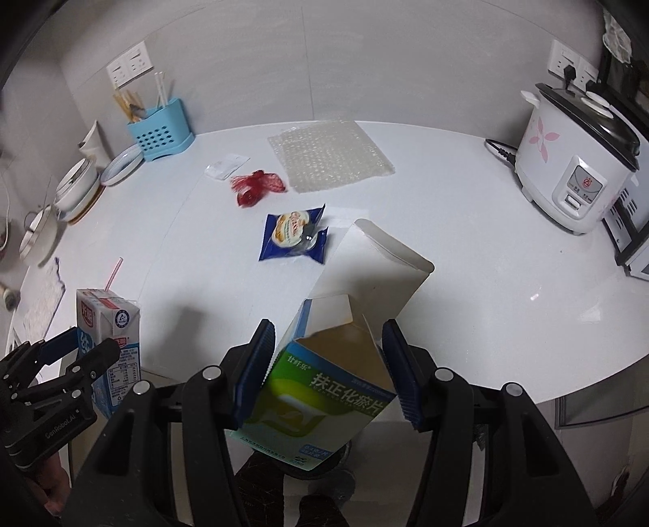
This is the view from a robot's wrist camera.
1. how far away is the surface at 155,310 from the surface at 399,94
Around 57.5 centimetres
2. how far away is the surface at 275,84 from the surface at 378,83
Around 21.5 centimetres
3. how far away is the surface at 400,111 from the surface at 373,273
Around 48.3 centimetres
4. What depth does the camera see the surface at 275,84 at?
Around 42.1 centimetres
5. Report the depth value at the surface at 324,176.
Around 38.3 centimetres
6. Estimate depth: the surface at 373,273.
Around 11.7 centimetres
